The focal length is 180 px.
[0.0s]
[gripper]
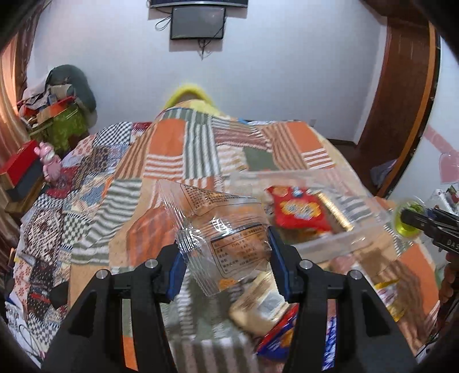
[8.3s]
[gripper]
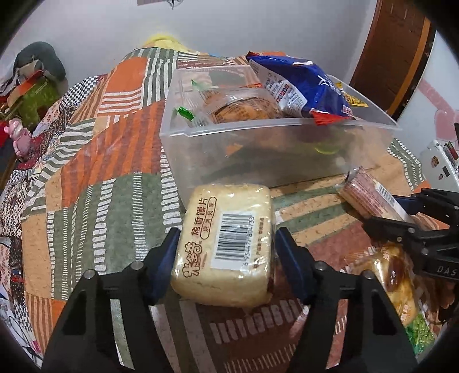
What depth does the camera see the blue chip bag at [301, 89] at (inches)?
About 4.1 inches.
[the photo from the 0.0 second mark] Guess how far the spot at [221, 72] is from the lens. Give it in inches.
About 47.6 inches.
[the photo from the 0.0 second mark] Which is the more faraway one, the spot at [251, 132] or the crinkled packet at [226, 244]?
The spot at [251, 132].
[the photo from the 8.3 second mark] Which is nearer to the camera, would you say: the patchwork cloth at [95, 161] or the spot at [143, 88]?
The patchwork cloth at [95, 161].
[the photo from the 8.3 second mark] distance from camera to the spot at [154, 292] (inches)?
About 2.5 inches.
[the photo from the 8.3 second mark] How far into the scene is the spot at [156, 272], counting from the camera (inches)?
About 2.8 inches.
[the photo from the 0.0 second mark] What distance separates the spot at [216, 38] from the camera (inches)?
About 37.7 inches.
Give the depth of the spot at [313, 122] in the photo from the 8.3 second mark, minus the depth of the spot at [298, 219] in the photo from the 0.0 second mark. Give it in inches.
-4.8 inches.
